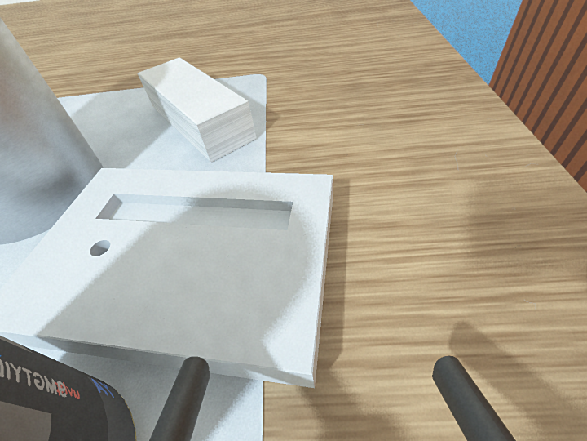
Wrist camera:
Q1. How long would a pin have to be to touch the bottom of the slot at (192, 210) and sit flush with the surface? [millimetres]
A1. 7 mm

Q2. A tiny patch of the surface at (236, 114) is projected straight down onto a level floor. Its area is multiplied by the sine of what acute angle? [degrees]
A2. 0 degrees

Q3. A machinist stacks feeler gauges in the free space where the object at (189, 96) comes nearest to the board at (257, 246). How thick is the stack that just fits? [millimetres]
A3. 28 mm

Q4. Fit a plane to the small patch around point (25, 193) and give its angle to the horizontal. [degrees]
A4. 88 degrees

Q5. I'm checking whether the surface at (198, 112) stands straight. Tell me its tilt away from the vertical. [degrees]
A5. 90 degrees

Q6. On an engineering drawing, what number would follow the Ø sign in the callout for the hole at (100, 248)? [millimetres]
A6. 9 mm

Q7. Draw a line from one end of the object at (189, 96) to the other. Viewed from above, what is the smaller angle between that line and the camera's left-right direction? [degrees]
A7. 51 degrees

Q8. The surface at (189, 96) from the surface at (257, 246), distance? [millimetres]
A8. 128 mm

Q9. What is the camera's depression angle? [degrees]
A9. 49 degrees

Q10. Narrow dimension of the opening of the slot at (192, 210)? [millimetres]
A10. 18 mm

